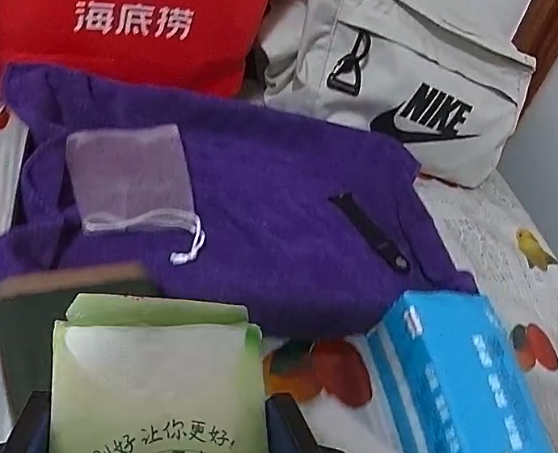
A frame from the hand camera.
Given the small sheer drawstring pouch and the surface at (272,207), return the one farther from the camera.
the surface at (272,207)
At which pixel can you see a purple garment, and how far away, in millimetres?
(234,218), 371 mm
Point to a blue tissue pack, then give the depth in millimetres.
(469,396), 272 mm
